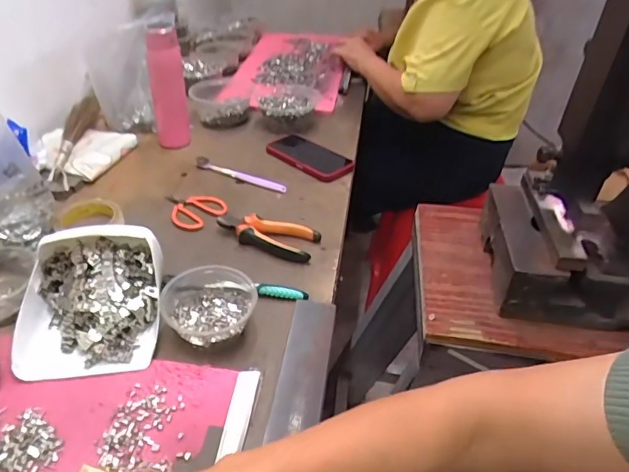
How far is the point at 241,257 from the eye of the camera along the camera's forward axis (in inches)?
26.77

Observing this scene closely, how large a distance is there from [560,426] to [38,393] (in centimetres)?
46.8

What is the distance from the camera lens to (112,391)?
1.567 ft

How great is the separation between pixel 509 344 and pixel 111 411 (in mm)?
469

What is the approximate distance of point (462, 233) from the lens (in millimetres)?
799

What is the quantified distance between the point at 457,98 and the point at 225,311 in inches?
30.81

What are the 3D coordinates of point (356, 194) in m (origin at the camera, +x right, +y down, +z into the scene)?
(0.108, -0.109, 1.279)

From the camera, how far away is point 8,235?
23.89 inches

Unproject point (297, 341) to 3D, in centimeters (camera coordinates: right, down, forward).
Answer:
(-2.0, 12.1, 55.3)

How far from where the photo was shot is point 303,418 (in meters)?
0.476

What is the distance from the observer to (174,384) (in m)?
0.489

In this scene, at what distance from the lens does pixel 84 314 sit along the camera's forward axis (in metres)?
0.520

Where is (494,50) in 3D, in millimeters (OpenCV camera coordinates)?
(379, -394, 1063)

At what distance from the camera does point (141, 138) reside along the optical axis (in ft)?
3.083

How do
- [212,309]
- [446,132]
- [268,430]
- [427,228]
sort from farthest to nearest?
[446,132] → [427,228] → [212,309] → [268,430]

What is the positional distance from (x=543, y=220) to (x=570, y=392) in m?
0.384

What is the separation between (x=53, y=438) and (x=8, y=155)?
14.95 inches

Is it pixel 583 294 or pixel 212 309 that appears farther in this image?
pixel 583 294

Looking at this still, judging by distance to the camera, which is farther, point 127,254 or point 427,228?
point 427,228

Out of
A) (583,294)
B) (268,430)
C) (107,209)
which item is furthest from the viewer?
(107,209)

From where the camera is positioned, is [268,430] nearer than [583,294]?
Yes

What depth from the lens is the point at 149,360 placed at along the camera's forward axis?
51.0 cm

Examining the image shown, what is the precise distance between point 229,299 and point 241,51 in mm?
1082
